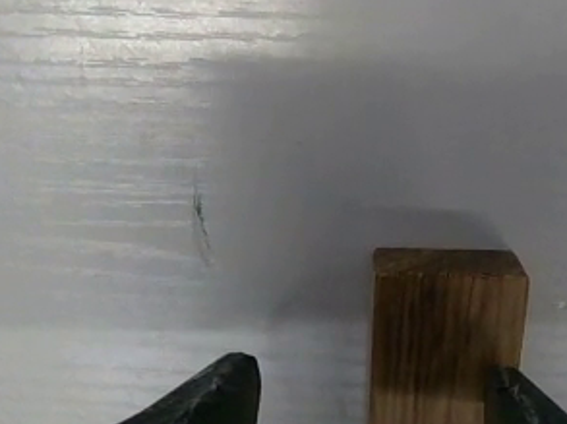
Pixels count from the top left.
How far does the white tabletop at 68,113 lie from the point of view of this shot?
I'd estimate 6.1 inches.

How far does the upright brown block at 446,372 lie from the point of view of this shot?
I'd estimate 5.7 inches.

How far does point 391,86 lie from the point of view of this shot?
I'd estimate 5.8 inches.

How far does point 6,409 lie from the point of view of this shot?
I'd estimate 6.9 inches.

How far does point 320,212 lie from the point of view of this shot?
I'd estimate 6.1 inches.

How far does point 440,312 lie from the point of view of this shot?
I'd estimate 5.5 inches.

